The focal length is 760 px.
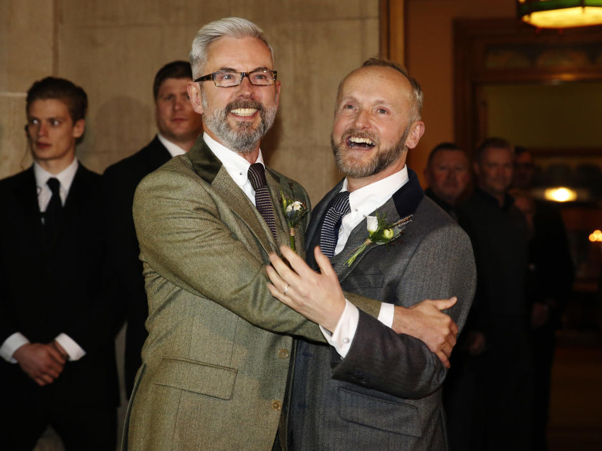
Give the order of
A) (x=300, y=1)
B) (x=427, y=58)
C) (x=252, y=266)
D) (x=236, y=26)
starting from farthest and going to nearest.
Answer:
(x=427, y=58)
(x=300, y=1)
(x=236, y=26)
(x=252, y=266)

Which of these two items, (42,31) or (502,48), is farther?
(502,48)

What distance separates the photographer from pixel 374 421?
229 cm

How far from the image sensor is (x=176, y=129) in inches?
158

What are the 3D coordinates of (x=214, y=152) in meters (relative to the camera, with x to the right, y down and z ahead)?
(-0.29, -0.24, 2.55)

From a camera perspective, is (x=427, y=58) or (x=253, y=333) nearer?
(x=253, y=333)

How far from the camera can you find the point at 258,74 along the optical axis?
2.61m

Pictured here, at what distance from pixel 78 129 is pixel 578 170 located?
27.4 feet

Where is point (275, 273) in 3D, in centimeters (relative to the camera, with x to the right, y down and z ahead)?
(-7, 13, 208)

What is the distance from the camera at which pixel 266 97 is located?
104 inches

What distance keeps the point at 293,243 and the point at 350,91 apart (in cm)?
58

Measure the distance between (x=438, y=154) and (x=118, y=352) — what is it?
2.46m

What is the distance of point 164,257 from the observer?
228cm

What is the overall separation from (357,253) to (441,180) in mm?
2754

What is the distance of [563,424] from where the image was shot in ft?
21.2

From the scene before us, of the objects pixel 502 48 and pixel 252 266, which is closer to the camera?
pixel 252 266

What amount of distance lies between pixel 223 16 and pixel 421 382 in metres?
3.19

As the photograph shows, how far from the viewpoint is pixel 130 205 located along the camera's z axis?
3.81m

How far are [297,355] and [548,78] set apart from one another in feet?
26.9

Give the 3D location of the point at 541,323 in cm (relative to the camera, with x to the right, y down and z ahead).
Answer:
(173, 71, 545)

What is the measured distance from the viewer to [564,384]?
26.3 feet

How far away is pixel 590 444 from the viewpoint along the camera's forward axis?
5819mm

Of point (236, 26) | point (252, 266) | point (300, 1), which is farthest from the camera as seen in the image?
point (300, 1)
